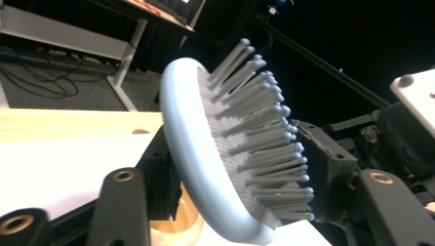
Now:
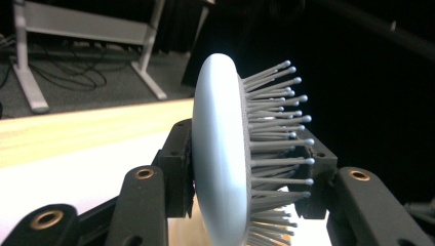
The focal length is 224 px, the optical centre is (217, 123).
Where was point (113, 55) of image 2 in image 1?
[89, 67]
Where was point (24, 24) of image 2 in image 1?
[0, 26]
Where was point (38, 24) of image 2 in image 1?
[14, 27]
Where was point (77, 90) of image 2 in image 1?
[45, 97]
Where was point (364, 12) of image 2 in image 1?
[318, 57]
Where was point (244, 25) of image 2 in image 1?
[218, 54]
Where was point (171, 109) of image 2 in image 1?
[132, 117]
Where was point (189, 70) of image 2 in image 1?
hidden
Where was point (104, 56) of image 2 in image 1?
[79, 67]
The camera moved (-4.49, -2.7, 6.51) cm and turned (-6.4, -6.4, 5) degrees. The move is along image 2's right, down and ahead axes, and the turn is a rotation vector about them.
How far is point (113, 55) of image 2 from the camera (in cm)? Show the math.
In image 1: (89, 67)
Lens distortion: small
Corrected for the turn = (89, 67) rotated by (6.4, 6.4, -5) degrees = (112, 54)
Disparity in x = 112 - 113 = -1 px, too small to triangulate
Depth by eye ≈ 180.2 cm
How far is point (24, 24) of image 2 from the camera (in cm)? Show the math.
In image 1: (0, 26)
Lens distortion: small
Corrected for the turn = (0, 26) rotated by (6.4, 6.4, -5) degrees = (27, 24)
Disparity in x = 27 - 24 = 3 px, too small to triangulate
Depth by eye ≈ 111.8 cm
